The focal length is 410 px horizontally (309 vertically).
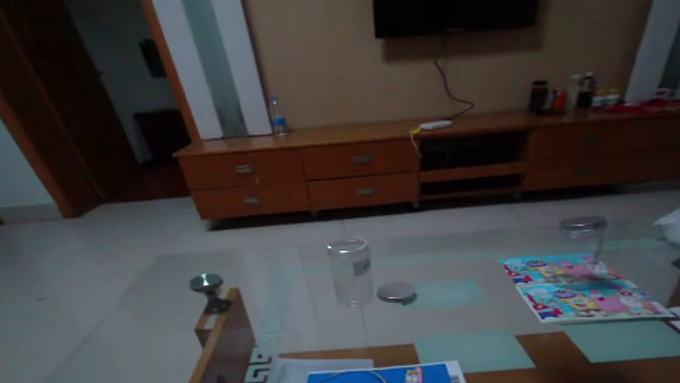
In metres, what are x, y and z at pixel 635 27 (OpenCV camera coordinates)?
(1.334, -0.950, 2.057)

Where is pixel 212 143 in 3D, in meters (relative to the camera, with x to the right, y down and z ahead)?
(-0.580, -0.274, 2.009)

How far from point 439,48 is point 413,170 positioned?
712mm

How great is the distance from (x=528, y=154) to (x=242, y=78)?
51.62 inches

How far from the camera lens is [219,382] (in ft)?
1.91

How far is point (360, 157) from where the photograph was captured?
5.792 ft

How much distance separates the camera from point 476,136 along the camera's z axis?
5.948 ft

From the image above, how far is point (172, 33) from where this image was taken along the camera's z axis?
187.9 centimetres

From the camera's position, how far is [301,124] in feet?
6.66

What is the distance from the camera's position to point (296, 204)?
1783mm

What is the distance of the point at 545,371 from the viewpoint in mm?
588

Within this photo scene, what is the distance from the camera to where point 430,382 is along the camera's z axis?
37.3 cm

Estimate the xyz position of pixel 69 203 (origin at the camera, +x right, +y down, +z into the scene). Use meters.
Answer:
(-1.395, 0.094, 2.212)

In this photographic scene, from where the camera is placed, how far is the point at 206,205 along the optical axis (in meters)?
1.79
